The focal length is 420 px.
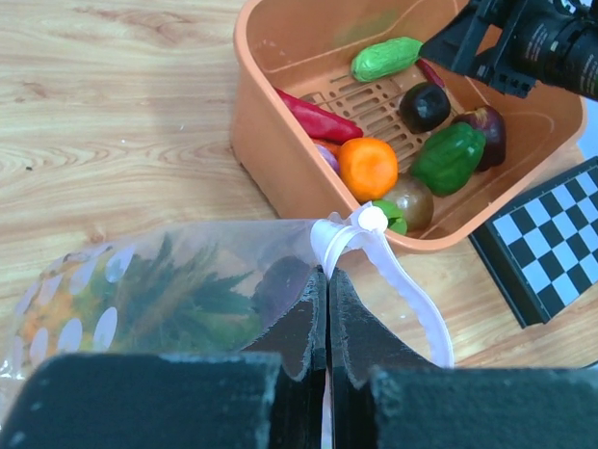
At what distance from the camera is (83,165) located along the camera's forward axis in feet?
1.426

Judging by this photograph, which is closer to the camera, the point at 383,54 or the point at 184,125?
the point at 184,125

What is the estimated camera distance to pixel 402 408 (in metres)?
0.032

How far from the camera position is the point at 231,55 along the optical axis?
54.3 centimetres

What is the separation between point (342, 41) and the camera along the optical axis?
515 millimetres

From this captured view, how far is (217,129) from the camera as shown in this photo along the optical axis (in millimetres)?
496

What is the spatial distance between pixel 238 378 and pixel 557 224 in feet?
2.137

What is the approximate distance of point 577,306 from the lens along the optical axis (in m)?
0.571

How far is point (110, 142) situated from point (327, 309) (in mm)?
413

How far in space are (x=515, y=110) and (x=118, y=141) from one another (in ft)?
1.620

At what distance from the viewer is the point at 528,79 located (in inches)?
15.98

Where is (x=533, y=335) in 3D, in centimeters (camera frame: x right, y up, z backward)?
(31.2, -14.8, -52.6)

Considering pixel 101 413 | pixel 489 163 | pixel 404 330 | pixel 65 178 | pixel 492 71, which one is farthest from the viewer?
pixel 489 163

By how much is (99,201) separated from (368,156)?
0.901 ft

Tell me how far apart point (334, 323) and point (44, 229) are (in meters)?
0.390

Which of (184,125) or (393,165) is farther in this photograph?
(184,125)

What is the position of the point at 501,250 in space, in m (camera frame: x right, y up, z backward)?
(0.262, -0.033, -0.518)

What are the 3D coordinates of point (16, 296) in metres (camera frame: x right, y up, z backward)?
(-0.242, -0.062, -0.375)

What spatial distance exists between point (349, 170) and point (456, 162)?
14.1cm

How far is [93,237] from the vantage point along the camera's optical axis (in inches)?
16.21

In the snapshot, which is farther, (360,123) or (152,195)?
(360,123)

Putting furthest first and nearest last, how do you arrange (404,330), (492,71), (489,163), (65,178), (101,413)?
(489,163)
(404,330)
(65,178)
(492,71)
(101,413)

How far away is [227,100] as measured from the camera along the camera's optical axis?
516mm
